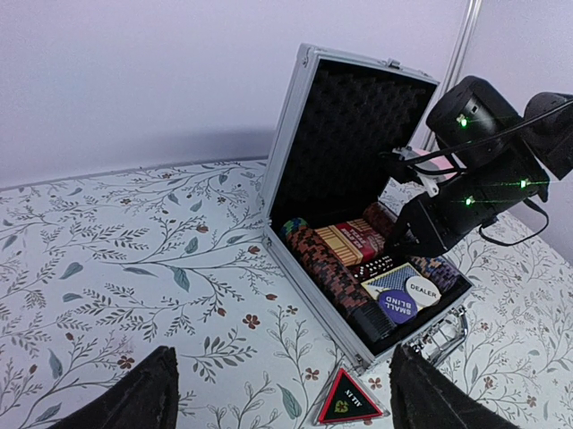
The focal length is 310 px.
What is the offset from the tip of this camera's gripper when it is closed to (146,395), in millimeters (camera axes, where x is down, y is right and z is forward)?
(0, -38, -25)

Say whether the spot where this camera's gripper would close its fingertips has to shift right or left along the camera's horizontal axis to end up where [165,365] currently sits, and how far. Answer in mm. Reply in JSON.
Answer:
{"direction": "left", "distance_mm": 38}

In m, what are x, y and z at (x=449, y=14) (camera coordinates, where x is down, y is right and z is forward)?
(-0.532, 0.451, 0.626)

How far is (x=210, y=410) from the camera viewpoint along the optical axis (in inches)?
8.04

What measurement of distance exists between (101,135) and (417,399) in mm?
533

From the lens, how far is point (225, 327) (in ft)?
0.900

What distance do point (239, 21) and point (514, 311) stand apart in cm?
63.3

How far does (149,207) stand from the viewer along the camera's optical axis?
1.309 ft

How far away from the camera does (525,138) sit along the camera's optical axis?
0.206 m

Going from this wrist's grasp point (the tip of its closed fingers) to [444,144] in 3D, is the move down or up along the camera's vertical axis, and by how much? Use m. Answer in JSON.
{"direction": "up", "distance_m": 0.112}

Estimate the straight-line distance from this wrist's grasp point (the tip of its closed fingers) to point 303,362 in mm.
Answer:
188

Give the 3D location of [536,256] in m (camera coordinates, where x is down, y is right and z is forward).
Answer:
(0.098, 0.532, 0.485)

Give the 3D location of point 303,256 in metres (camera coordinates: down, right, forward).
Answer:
(0.050, 0.022, 0.328)

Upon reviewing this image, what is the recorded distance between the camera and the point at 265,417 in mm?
208

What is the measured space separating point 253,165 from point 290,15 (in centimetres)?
28.8

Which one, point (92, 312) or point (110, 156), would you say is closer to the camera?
point (92, 312)

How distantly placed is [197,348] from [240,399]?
0.062m

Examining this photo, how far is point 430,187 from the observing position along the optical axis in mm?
296

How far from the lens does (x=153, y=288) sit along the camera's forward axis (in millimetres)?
293

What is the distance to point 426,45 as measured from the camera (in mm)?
655

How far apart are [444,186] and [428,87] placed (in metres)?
0.141

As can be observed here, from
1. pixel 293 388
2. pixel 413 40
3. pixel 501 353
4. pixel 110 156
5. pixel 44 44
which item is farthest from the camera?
pixel 413 40

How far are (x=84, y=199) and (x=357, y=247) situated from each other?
15.28 inches

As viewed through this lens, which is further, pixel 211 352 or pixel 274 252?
pixel 274 252

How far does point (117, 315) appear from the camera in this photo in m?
0.255

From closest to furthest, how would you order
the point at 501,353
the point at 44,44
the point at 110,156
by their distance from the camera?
the point at 501,353, the point at 44,44, the point at 110,156
